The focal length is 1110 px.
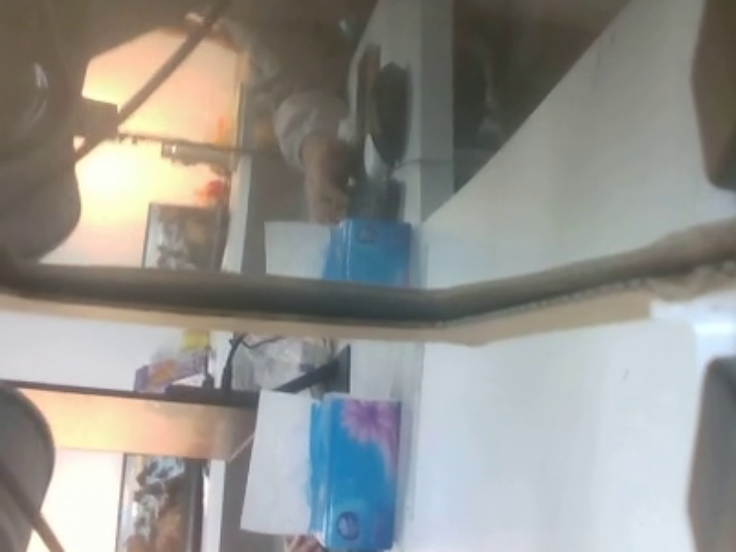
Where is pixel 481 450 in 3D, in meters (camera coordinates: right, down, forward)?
(0.082, 0.126, 0.805)

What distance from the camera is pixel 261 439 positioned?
1082 mm

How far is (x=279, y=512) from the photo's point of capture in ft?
3.53

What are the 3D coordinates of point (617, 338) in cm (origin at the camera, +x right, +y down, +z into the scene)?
(13.1, 3.3, 58.4)

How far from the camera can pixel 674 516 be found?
0.51m

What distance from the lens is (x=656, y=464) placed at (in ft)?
1.75

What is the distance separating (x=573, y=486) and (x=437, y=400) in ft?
0.99

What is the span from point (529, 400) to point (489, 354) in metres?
0.09

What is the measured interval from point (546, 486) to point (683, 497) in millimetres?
176

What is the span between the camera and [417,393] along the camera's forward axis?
99.9 centimetres

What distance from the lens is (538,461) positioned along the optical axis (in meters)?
0.69

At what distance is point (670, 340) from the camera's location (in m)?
0.53

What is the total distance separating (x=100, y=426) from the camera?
1.23m

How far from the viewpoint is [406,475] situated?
1.02 meters

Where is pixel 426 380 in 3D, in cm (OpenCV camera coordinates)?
(5.1, 9.2, 97.3)

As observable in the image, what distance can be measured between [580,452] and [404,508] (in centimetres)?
42.1
